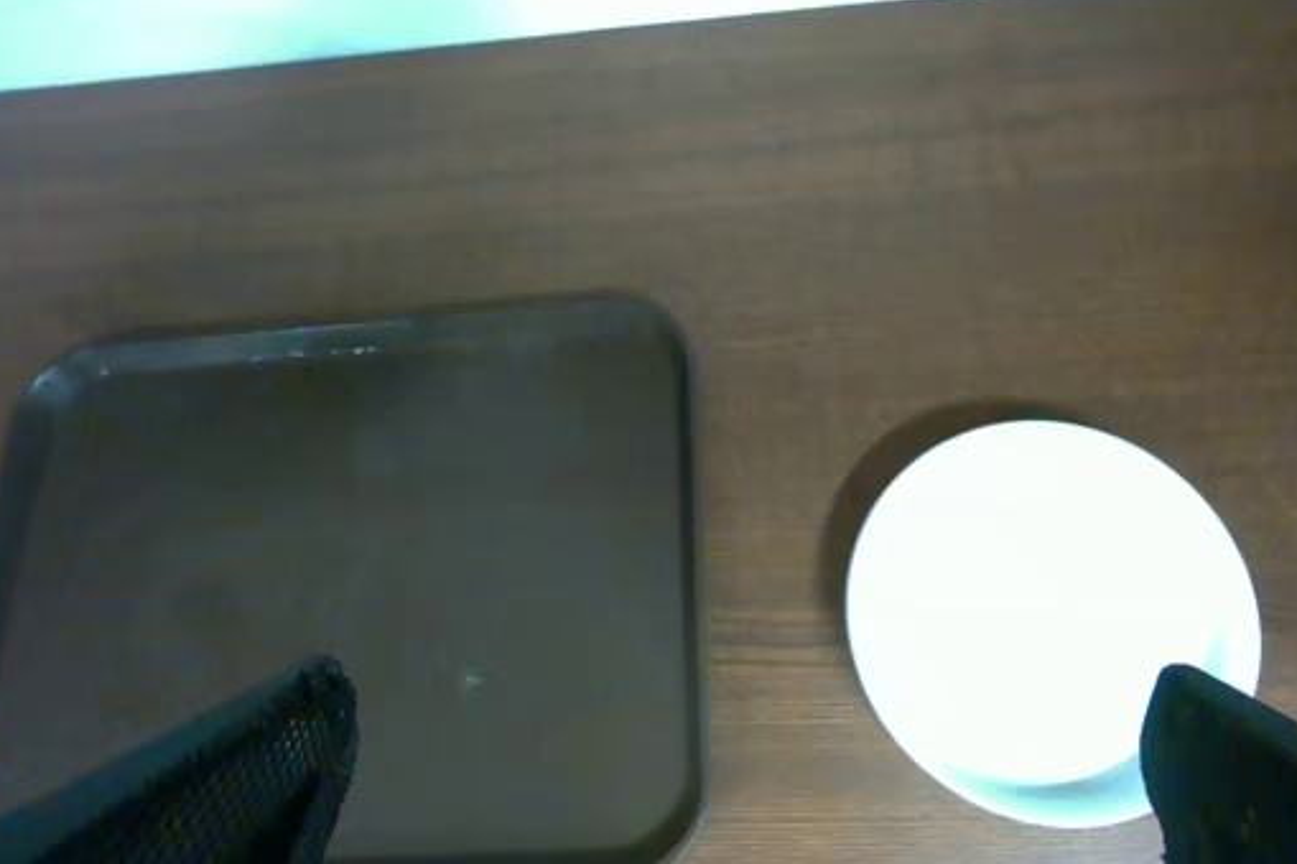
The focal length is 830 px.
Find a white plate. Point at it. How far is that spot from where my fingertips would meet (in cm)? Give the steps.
Where the fingertips would meet: pixel (742, 706), depth ≈ 9.5 cm
White plate: pixel (1048, 579), depth ≈ 41.9 cm
Ahead = object depth - fingertip depth = 41.9 - 9.5 = 32.4 cm
Right of the fingertips ≈ 15.5 cm
Down from the fingertips ≈ 5.5 cm
Straight-line distance = sqrt(ahead^2 + right^2 + down^2) = sqrt(32.4^2 + 15.5^2 + 5.5^2) = 36.3 cm
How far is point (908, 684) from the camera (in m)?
0.40
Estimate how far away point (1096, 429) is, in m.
0.45
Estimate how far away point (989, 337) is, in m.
0.47
